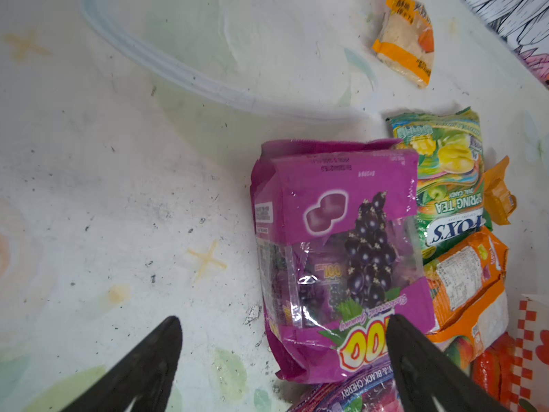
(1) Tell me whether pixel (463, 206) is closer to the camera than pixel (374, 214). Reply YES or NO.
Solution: NO
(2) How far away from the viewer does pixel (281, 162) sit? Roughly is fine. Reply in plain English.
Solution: From the viewpoint of this photo, pixel (281, 162) is 0.15 meters away.
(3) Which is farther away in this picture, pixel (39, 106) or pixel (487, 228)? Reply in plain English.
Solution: Of the pair pixel (39, 106) and pixel (487, 228), the one farther out is pixel (487, 228).
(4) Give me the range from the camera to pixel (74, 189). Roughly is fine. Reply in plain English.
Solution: The photo places pixel (74, 189) at a depth of 0.17 meters.
